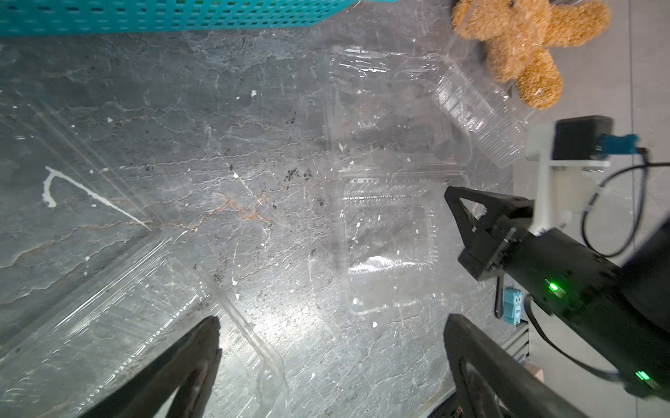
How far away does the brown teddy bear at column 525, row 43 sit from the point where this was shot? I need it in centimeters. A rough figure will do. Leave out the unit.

44

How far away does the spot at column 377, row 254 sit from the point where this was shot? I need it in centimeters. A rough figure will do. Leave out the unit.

32

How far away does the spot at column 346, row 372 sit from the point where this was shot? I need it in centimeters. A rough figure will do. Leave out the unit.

29

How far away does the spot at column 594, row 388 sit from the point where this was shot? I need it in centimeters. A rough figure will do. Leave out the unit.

51

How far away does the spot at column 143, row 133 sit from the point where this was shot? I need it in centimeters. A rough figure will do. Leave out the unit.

18

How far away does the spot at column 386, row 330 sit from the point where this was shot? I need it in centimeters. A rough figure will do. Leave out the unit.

32

